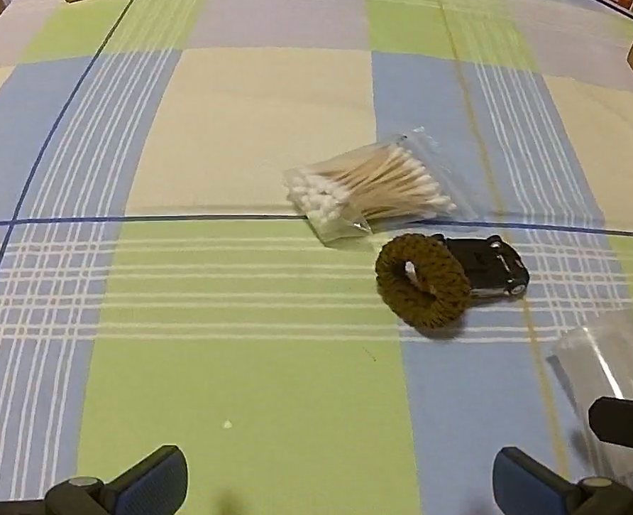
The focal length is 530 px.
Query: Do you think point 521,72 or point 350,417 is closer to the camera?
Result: point 350,417
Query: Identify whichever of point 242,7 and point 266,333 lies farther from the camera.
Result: point 242,7
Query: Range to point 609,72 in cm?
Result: 42.7
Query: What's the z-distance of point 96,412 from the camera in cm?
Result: 21.8
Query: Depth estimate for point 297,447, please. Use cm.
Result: 21.5
